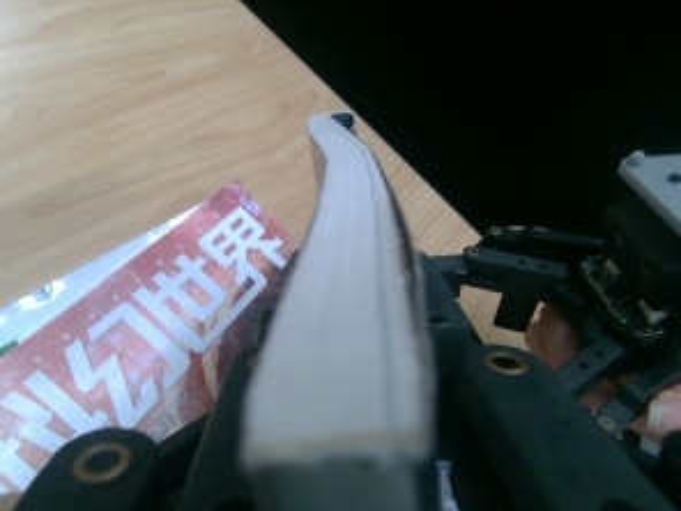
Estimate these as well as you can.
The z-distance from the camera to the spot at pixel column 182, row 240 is 24.0 cm.
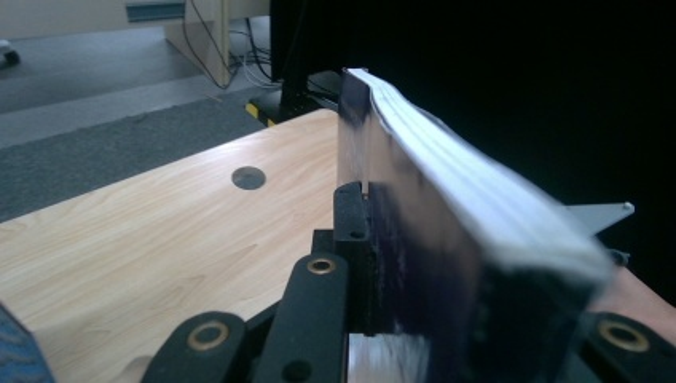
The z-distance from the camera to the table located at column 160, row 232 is 41.9 cm.
